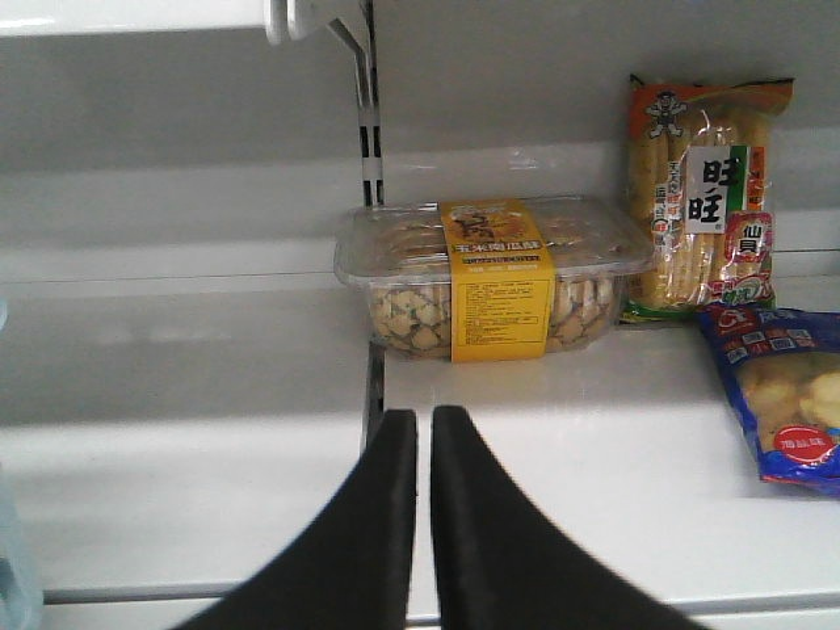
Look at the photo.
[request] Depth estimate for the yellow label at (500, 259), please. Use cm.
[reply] 46.7 centimeters
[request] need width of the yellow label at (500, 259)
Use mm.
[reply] 73 millimeters
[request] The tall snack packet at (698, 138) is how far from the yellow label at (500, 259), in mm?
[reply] 205 millimeters
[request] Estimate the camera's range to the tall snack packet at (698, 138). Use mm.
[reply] 529 millimeters
